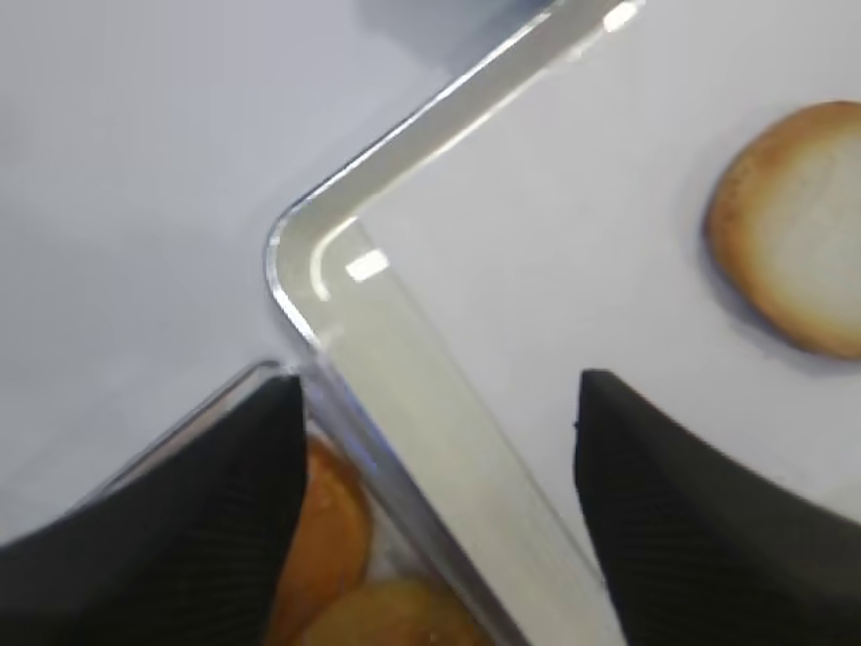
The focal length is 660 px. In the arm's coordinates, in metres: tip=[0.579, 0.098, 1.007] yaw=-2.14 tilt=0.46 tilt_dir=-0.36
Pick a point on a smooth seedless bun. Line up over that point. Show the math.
Smooth seedless bun: at (784, 216)
Going straight down, the gripper lands at: (469, 385)
Gap right in the image ≈ 0.122 m
Gap up in the image ≈ 0.065 m
Image right, in the arm's axes = (cos(yaw), sin(yaw)) = (cos(-2.14), sin(-2.14)) = (-0.539, -0.842)
Image up, in the arm's axes = (-sin(yaw), cos(yaw)) = (0.842, -0.539)
Move = gap right * image right + gap up * image up = 0.122 * (-0.539, -0.842) + 0.065 * (0.842, -0.539) = (-0.011, -0.138) m
New position = tip + move = (0.579, 0.098) + (-0.011, -0.138) = (0.568, -0.040) m
Distance to move = sqrt((-0.011)^2 + (-0.138)^2) = 0.138 m
Lined up before the move (within 0.02 m)? 0.138 >= 0.02, so no
